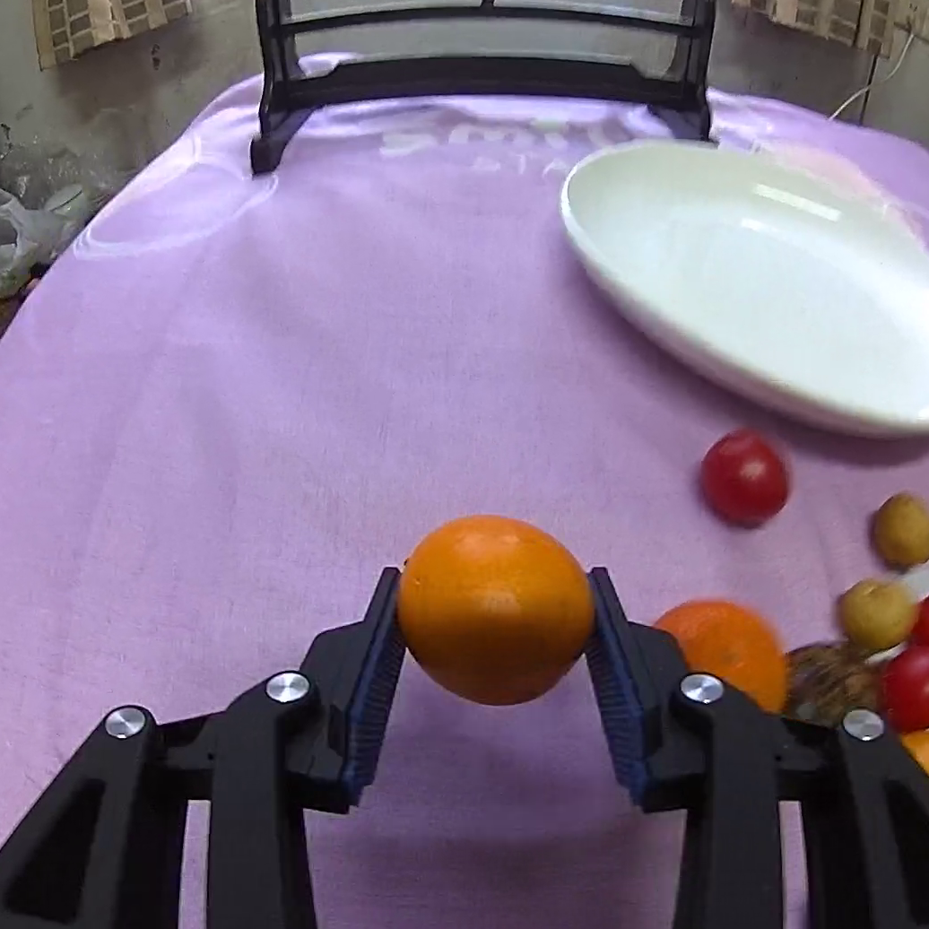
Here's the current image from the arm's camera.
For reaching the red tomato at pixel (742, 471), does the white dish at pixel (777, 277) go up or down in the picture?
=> Down
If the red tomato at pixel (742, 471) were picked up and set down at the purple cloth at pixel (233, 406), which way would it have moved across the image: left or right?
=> Left
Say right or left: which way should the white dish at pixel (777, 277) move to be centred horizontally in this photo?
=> Left
